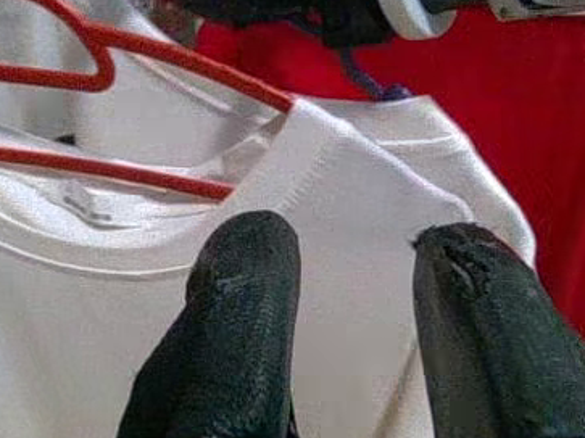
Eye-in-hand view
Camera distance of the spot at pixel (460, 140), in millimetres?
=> 245
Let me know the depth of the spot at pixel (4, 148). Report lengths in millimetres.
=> 256
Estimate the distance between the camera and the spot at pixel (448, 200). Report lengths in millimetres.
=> 214
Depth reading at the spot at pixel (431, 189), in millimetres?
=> 214
